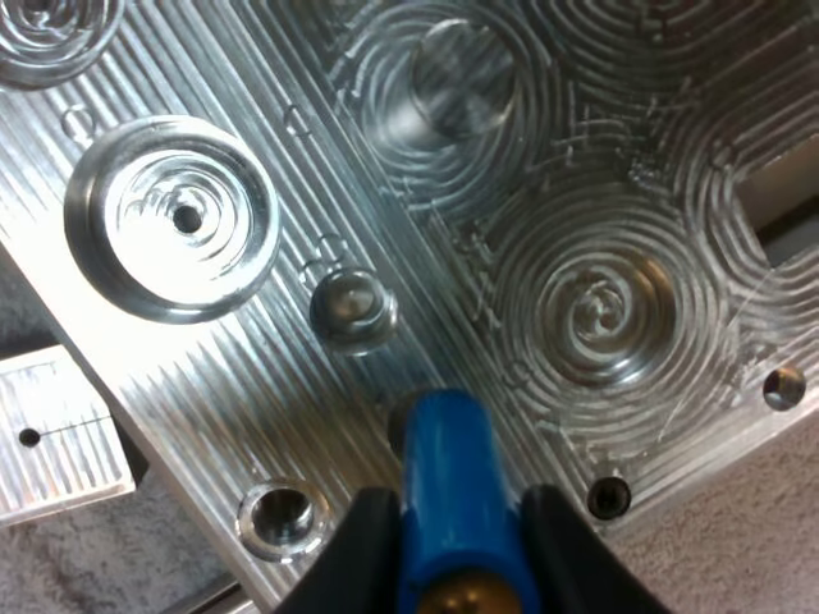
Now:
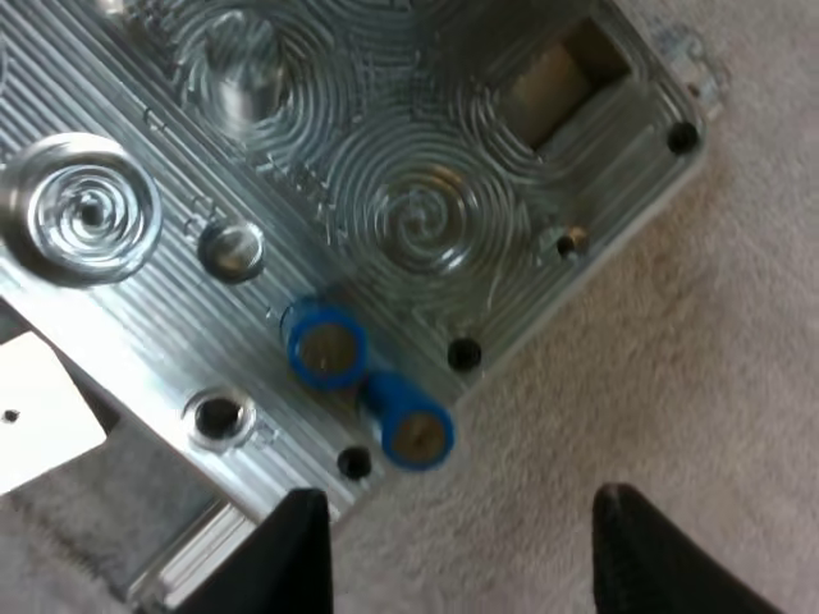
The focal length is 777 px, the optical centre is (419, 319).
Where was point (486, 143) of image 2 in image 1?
[709, 236]
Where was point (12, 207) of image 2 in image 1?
[88, 193]
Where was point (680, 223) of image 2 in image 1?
out of view
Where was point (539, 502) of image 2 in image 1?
out of view
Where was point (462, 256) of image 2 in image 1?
[639, 371]
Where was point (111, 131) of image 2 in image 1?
[239, 124]
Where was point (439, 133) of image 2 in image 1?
[653, 210]
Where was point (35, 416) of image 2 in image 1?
[56, 444]
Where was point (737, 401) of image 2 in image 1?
out of view
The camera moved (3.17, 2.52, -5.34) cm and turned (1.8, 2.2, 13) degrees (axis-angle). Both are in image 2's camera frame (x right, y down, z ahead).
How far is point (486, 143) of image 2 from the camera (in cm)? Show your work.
Same point in image 1: (709, 236)
Lens distortion: small
Without the rotation = (709, 236) rotated by (-1.8, -2.2, -13) degrees = (652, 203)
Disparity in x = 652 - 486 = 166 px
Pixels from centre = 652 - 419 = 233 px
Depth = (focal length · move right - pixels from centre · move ahead) / disparity = (777 · 3.17 - 233 · (-5.34)) / 166 = (2463.09 - (-1244.22)) / 166 = 3707.31 / 166 = 22.3 cm
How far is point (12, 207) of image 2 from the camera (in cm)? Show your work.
Same point in image 1: (88, 193)
Lens distortion: small
Without the rotation = (88, 193) rotated by (-1.8, -2.2, -13) degrees = (36, 298)
Disparity in y = 298 - 207 = 91 px
Pixels from centre = 298 - 319 = -21 px
Depth = (focal length · move down - pixels from centre · move ahead) / disparity = (777 · 2.52 - (-21) · (-5.34)) / 91 = (1958.04 - 112.14) / 91 = 1845.9 / 91 = 20.3 cm
